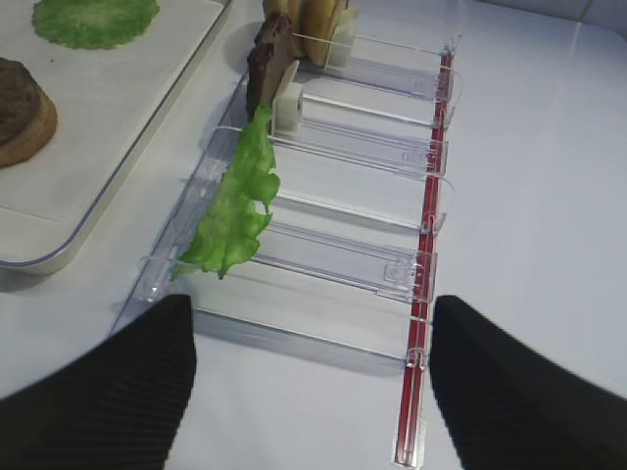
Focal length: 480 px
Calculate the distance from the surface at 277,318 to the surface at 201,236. From the surface at 277,318 to the surface at 201,236 it is 2.8in.
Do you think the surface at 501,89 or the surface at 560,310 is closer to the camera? Of the surface at 501,89 and the surface at 560,310, the one in front from the camera's view is the surface at 560,310.
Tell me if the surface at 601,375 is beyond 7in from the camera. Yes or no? Yes
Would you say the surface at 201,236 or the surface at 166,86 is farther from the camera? Of the surface at 201,236 and the surface at 166,86, the more distant from the viewpoint is the surface at 166,86.
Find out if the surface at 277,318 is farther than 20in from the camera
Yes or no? No
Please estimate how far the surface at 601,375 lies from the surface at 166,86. The Euclidean distance from the surface at 601,375 to the surface at 166,86 measures 14.6in.
